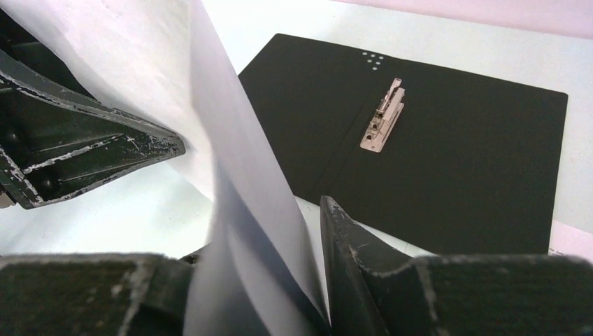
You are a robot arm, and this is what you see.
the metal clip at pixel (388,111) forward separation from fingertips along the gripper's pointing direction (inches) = 10
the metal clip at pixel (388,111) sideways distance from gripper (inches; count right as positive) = 5
